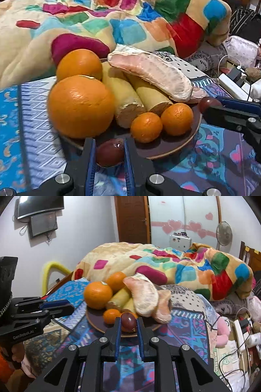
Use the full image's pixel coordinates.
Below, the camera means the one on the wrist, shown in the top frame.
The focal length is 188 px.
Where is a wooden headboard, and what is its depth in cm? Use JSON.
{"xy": [255, 0], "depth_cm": 89.6}
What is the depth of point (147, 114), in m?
0.18
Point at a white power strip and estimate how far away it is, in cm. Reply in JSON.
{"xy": [233, 85], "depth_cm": 58.7}
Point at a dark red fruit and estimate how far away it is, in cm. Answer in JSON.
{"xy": [110, 156], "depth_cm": 12.4}
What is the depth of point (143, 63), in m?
0.23
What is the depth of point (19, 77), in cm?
40.1
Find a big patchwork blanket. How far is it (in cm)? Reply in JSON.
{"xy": [55, 33], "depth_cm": 43.1}
